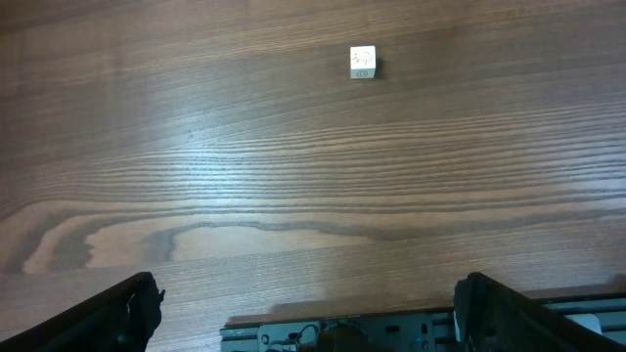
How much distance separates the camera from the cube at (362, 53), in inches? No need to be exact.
~15 in.

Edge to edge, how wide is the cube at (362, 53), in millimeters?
~31 mm.

